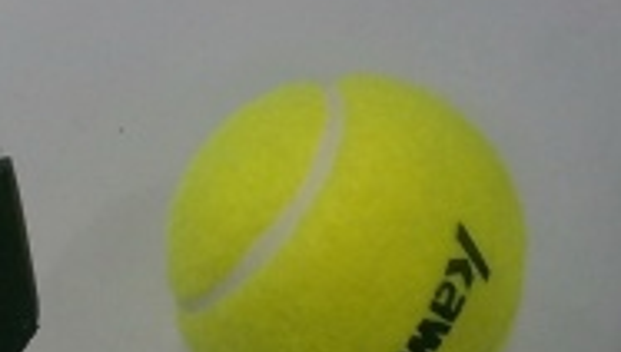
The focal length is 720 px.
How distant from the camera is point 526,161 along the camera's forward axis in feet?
0.623

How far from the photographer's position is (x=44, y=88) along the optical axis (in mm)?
191

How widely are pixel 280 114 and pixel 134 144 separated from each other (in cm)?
7.8

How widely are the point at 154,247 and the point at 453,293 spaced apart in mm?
87

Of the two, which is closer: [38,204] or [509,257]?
[509,257]

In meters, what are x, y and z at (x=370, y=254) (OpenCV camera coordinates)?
(0.009, 0.011, 0.103)

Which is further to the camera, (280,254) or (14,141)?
(14,141)

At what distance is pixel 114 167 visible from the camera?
181 millimetres

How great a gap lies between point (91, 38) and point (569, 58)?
0.133 metres

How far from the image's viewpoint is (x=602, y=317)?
0.558 ft

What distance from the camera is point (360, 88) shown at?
0.122 meters

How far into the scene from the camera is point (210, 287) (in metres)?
0.112

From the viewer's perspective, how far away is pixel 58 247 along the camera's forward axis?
169mm

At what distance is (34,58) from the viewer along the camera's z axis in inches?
7.69

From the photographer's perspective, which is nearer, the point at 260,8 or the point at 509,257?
the point at 509,257

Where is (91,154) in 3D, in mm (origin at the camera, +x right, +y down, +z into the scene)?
(-55, -5, 182)

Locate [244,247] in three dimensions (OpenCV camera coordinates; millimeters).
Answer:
(-10, 11, 108)

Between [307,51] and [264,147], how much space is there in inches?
3.71

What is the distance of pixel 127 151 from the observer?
0.183 meters

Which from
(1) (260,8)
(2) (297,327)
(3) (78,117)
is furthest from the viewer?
(1) (260,8)

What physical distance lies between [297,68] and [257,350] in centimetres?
10.7

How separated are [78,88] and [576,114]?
0.134 m

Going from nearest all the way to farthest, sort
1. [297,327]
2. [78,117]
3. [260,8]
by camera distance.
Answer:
1. [297,327]
2. [78,117]
3. [260,8]
